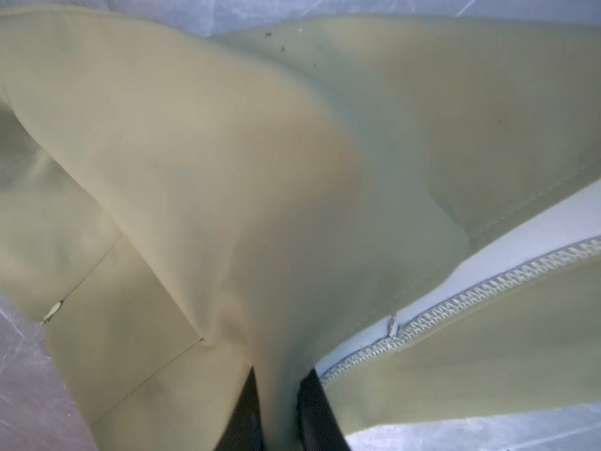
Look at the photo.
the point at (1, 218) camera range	6 inches.
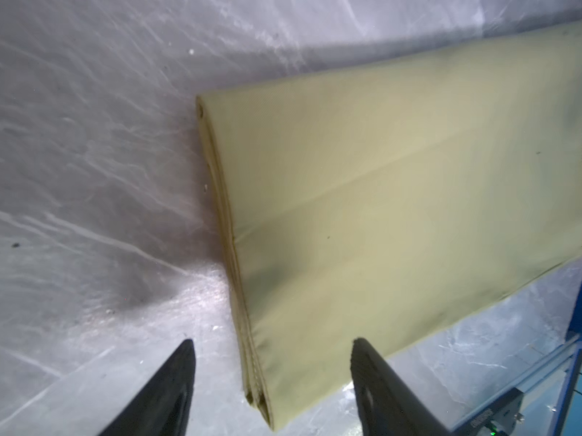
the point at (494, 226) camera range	8 inches.
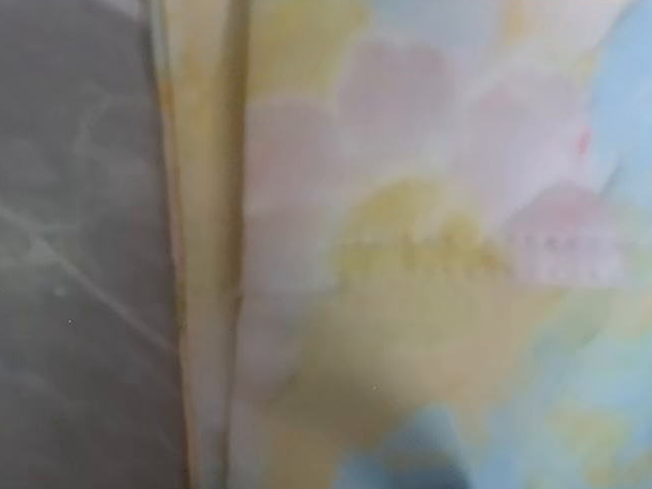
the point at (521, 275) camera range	3 inches.
